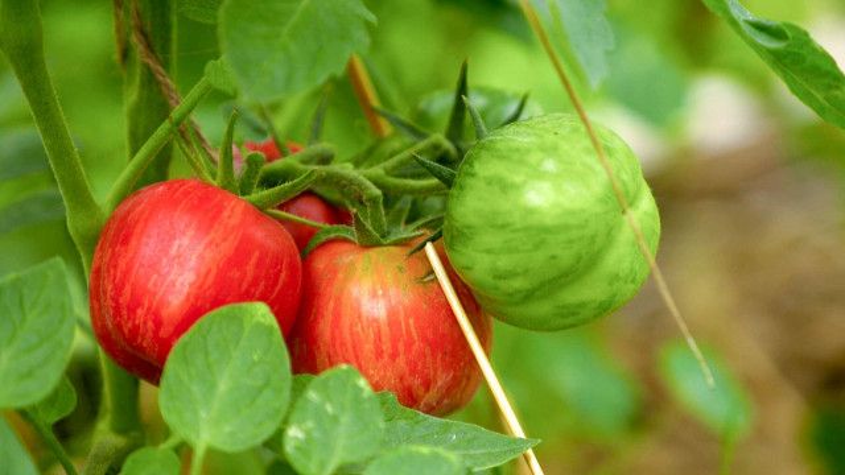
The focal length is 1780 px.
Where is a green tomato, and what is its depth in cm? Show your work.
Pixel: (549, 224)
Endpoints: (505, 127), (592, 319)
Size in the image = √((592 − 505)² + (319 − 127)²) = 211 px
Real size ≈ 5.7 cm
Distance = focal length × real size / size in the image = 1780 × 5.7 / 211 = 48.1 cm
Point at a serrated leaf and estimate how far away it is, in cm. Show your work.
Pixel: (448, 436)
Endpoints: (384, 418), (519, 454)
Size in the image = √((519 − 384)² + (454 − 418)²) = 140 px
Real size ≈ 3.5 cm
Distance = focal length × real size / size in the image = 1780 × 3.5 / 140 = 44.5 cm
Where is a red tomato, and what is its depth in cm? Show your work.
Pixel: (185, 269)
Endpoints: (93, 306), (283, 227)
Size in the image = √((283 − 93)² + (306 − 227)²) = 206 px
Real size ≈ 5.5 cm
Distance = focal length × real size / size in the image = 1780 × 5.5 / 206 = 47.5 cm
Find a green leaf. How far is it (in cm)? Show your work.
Pixel: (227, 379)
Endpoints: (198, 447), (259, 304)
Size in the image = √((259 − 198)² + (447 − 304)²) = 155 px
Real size ≈ 3.7 cm
Distance = focal length × real size / size in the image = 1780 × 3.7 / 155 = 42.5 cm
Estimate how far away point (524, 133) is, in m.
0.489
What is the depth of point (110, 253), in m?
0.479
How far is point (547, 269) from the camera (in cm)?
48.1
